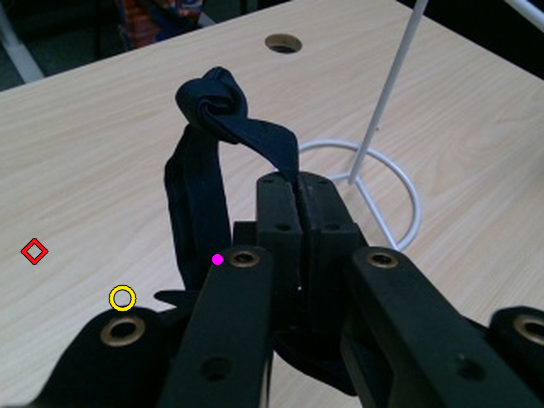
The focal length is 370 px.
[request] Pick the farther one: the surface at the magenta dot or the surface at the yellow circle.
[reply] the surface at the yellow circle
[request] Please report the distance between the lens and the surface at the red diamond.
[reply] 10.8 inches
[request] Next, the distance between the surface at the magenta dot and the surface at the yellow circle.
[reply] 8.5 inches
